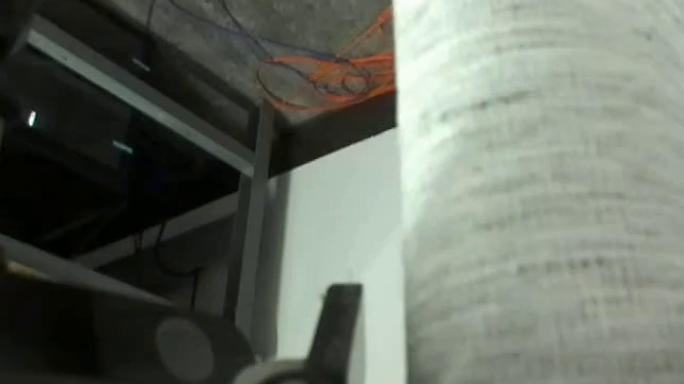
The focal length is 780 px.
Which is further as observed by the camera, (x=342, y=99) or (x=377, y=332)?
(x=342, y=99)

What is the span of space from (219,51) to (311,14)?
32.7 centimetres

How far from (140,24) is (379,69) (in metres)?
0.659

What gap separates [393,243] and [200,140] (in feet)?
2.061

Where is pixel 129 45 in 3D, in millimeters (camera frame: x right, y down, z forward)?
(-567, -396, 2194)

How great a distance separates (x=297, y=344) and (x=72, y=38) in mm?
944

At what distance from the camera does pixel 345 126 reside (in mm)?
2357

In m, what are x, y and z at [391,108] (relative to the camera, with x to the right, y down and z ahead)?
(0.145, -0.243, 2.272)

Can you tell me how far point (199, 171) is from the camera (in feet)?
7.691

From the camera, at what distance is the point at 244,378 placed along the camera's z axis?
0.402 ft

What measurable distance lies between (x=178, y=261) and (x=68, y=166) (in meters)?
0.495

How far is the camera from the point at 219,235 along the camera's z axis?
7.588ft

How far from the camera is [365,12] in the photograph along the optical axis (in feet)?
6.687

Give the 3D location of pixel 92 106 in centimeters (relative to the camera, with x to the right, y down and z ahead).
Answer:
(-62.6, -21.7, 206.3)

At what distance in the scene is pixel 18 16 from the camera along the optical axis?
23.1 centimetres

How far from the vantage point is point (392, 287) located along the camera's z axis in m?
1.944

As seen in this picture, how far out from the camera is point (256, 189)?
2.345 m

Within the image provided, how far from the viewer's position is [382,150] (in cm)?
220.7

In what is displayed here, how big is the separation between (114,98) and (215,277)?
1.798 ft
